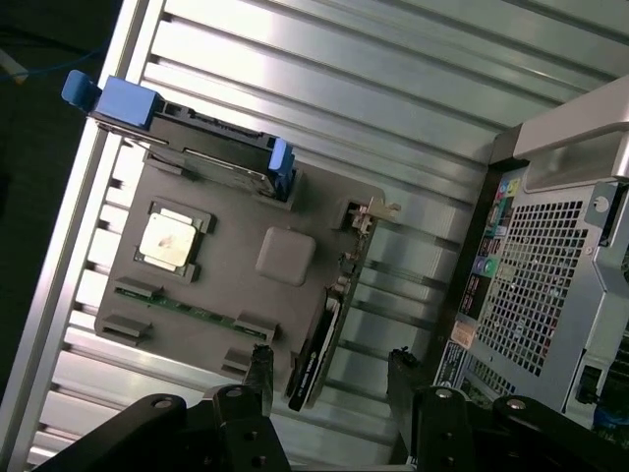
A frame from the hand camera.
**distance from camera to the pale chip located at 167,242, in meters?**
0.336 m

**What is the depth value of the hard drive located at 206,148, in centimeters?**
20.3 cm

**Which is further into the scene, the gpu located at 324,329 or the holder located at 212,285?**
the holder

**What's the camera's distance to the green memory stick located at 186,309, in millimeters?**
340 mm

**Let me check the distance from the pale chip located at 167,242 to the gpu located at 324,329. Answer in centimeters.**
15.9 cm

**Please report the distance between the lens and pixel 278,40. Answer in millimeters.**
356 mm

